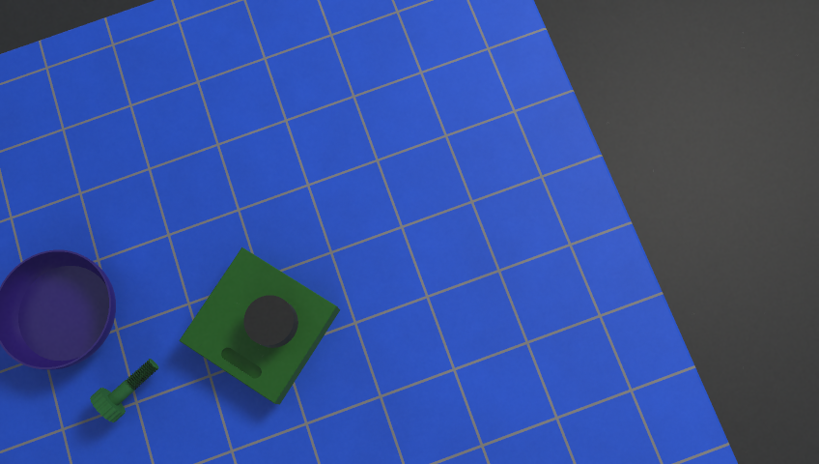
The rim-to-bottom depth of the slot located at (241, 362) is 0.3 cm.
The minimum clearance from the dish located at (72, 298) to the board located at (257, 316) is 5.0 cm.
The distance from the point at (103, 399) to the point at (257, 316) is 11.8 cm.
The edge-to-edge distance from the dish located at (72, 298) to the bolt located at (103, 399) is 2.3 cm.
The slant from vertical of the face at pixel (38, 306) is 90 degrees.
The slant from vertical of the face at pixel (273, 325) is 90 degrees.
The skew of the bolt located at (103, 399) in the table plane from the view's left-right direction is 43 degrees.
